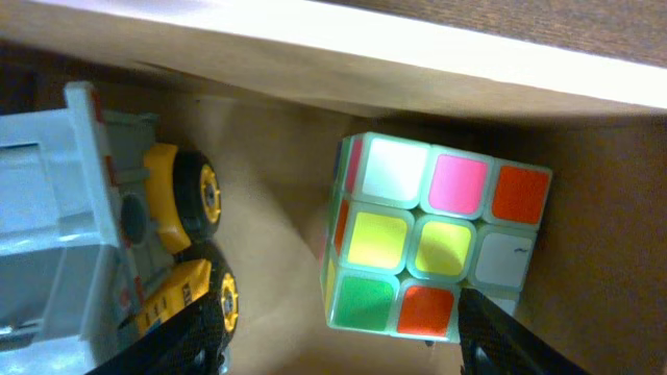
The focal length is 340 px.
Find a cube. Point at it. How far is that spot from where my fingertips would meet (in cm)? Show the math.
Where the fingertips would meet: pixel (329, 310), depth: about 9.5 cm
Cube: pixel (456, 175), depth: about 9.6 cm
Ahead = object depth - fingertip depth = 9.6 - 9.5 = 0.1 cm
Right of the fingertips: about 3.6 cm
Down from the fingertips: about -3.8 cm
Total distance = sqrt(ahead^2 + right^2 + down^2) = sqrt(0.1^2 + 3.6^2 + (-3.8)^2) = 5.2 cm
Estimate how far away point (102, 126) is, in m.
0.081
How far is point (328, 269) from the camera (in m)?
0.119
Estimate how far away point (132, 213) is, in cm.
9.4
